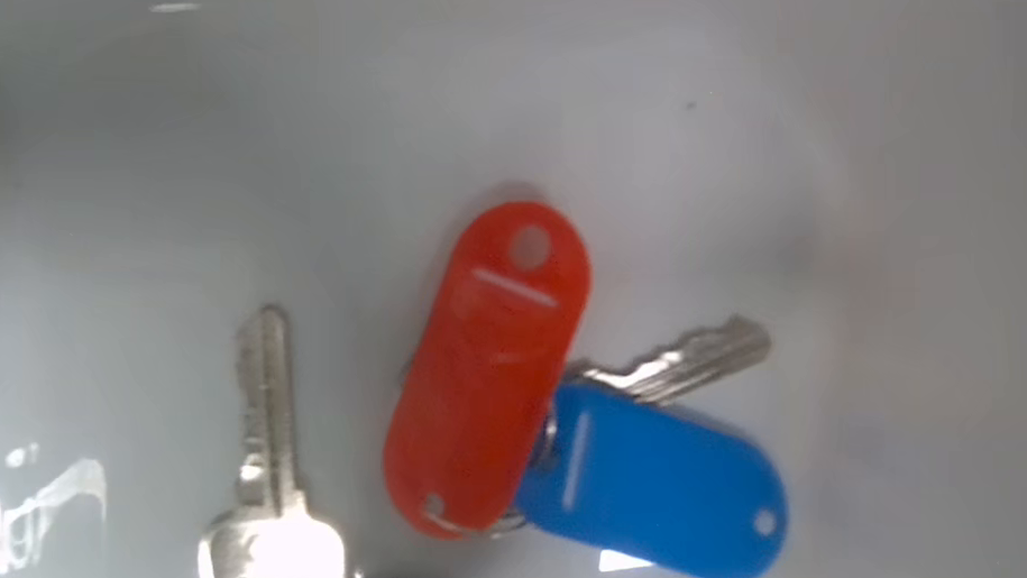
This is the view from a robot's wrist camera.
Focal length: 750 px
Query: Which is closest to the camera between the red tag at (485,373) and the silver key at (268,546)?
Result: The red tag, I think.
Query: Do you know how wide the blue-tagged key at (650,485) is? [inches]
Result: That'd be about 0.8 inches.
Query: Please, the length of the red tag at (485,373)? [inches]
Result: 1.9 inches end to end.
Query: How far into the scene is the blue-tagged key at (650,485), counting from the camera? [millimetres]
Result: Approximately 115 millimetres.
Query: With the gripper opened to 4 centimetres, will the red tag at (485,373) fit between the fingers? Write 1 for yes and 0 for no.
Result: 1
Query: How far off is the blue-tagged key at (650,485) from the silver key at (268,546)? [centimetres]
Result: It comes to 6.4 centimetres.
